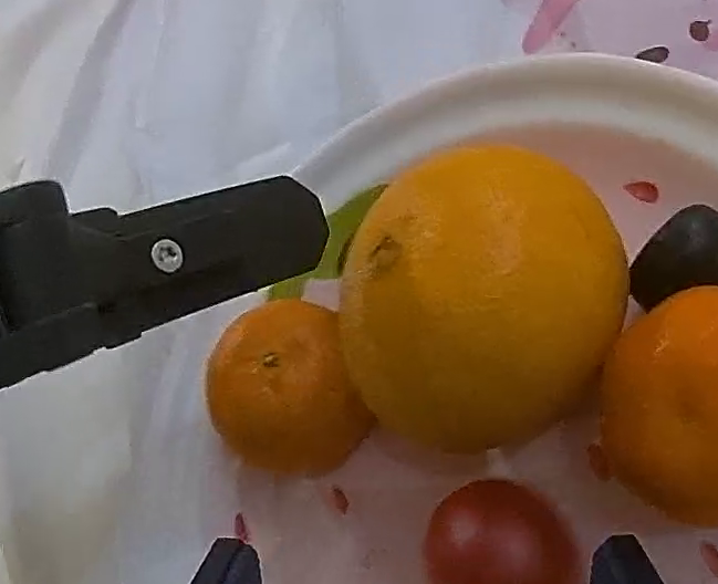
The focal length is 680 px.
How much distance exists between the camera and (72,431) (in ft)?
0.782

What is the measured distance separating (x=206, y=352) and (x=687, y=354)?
5.43 inches

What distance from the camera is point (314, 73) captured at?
0.225 m

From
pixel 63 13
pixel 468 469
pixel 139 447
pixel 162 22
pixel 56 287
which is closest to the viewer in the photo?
pixel 56 287

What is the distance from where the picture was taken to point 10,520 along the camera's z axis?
23.0 cm

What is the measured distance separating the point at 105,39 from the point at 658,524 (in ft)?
1.075

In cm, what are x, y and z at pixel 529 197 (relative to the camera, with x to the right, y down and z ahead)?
(3.0, -1.7, 11.8)

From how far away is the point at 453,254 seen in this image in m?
0.117

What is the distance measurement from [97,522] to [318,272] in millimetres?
120

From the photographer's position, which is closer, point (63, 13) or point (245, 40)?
point (245, 40)

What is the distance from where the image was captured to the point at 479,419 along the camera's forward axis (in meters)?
0.122

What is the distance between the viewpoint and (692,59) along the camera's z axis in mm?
146

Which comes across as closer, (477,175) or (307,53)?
(477,175)

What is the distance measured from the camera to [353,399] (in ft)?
0.539

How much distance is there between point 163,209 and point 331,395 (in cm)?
7.2

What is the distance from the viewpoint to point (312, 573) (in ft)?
0.567

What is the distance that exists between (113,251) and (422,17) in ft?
0.501

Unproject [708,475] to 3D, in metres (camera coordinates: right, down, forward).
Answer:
(0.057, 0.029, 0.097)

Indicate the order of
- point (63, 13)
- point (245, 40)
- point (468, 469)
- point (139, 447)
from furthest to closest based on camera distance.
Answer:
1. point (63, 13)
2. point (245, 40)
3. point (139, 447)
4. point (468, 469)

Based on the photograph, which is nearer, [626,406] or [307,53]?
[626,406]

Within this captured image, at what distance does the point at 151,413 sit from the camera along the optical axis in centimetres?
21.9

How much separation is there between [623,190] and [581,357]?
0.172 feet

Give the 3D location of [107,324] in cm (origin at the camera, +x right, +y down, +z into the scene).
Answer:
(-3.6, 0.4, 9.3)
